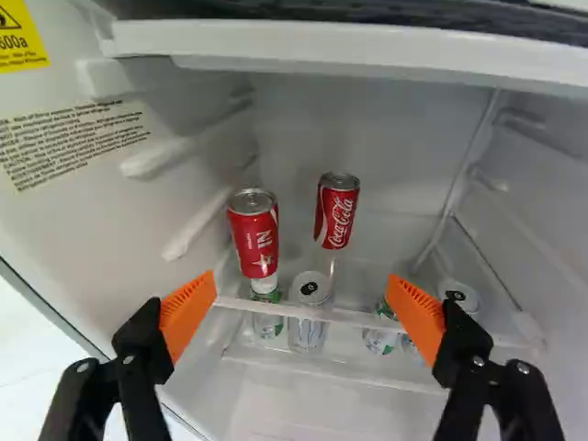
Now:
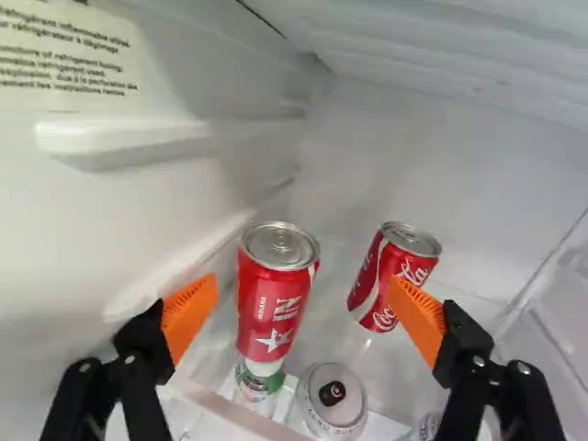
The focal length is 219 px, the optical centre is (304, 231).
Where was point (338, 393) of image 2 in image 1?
[313, 288]
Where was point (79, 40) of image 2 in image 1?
[124, 120]
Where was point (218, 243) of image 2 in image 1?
[213, 211]
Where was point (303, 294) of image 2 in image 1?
[272, 228]
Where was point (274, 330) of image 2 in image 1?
[261, 254]
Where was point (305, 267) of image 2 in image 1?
[268, 210]
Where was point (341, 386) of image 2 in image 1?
[314, 284]
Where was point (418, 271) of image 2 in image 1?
[345, 201]
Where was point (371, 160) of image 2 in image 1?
[313, 126]
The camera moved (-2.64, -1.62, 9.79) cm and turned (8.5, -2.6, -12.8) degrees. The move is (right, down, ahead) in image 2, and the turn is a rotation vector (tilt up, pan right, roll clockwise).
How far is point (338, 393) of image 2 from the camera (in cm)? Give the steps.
Match in image 1: (313, 288)
Lens distortion: small
With the camera's turn undone = (313, 288) rotated by (-8.5, 2.6, 12.8) degrees = (306, 326)
Shift in y = 326 - 393 = -67 px
Pixels from centre = 326 - 231 = 95 px
Depth = (focal length * move down - pixels from centre * move ahead) / shift = (219 * (-1.62) - 95 * 9.79) / (-67) = (-354.78 - 930.05) / (-67) = -1284.83 / (-67) = 19.2 cm
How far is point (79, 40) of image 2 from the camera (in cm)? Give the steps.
Match in image 1: (124, 120)
Lens distortion: too large to triangulate
Depth by eye: about 6.5 cm
